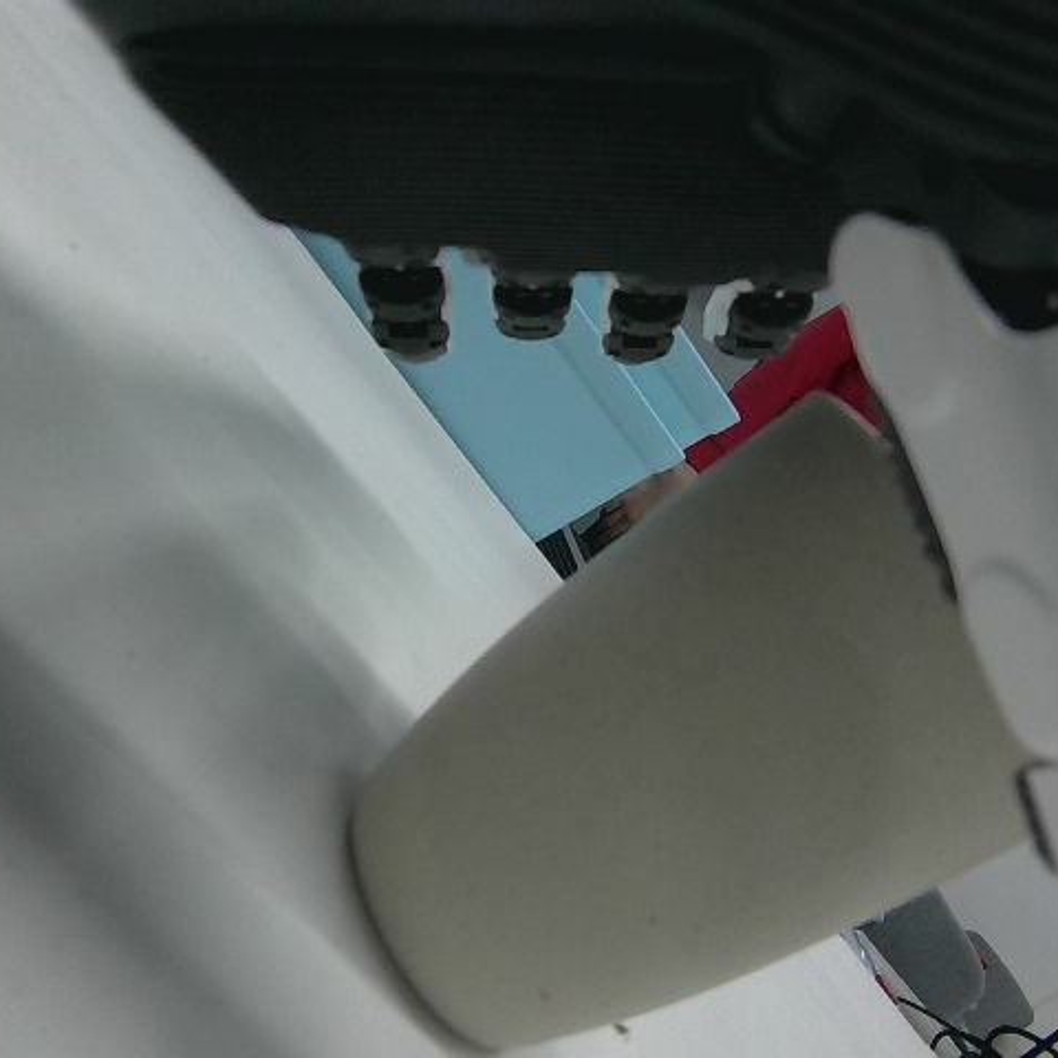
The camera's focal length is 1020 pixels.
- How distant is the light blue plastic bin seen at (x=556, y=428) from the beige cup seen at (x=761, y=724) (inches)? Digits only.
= 14
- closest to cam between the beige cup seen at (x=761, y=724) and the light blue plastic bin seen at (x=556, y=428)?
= beige cup
